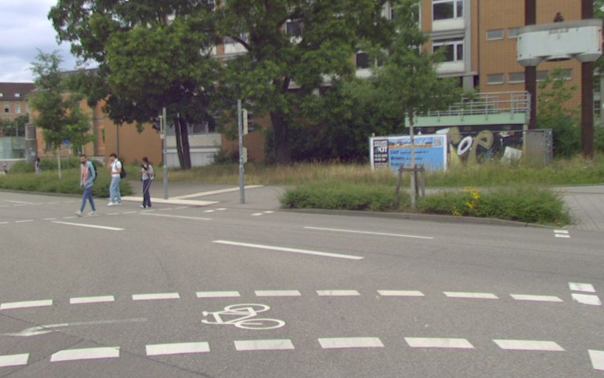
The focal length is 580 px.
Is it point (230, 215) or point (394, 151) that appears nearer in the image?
point (230, 215)

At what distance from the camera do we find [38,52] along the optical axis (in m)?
26.4

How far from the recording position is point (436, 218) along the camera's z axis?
15.4 m

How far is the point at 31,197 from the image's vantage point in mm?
27213

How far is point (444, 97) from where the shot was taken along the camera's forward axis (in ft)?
52.6

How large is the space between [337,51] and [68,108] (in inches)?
527

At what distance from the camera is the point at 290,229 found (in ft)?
45.2

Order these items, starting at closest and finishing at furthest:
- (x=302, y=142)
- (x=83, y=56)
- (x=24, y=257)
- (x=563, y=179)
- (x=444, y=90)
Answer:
(x=24, y=257)
(x=444, y=90)
(x=563, y=179)
(x=83, y=56)
(x=302, y=142)

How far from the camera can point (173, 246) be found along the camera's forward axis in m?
10.7

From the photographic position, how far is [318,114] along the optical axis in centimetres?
2864

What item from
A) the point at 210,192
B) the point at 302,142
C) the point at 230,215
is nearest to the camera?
the point at 230,215

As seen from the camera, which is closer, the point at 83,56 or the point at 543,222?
the point at 543,222

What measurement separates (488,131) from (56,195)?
1940 centimetres

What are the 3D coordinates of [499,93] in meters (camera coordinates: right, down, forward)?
(16.20, -7.79, 51.09)

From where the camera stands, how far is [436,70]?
14871 mm

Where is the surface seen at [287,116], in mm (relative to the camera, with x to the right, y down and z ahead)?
(-778, -3492, 29060)

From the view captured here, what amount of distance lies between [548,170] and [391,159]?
6.09 m

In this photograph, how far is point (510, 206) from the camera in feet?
46.8

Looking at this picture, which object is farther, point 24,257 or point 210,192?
point 210,192

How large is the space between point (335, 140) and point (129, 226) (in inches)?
904

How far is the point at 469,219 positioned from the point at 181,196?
13.6 meters

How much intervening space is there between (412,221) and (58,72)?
2019cm

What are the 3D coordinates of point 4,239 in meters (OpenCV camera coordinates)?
(-6.09, 1.04, 11.31)
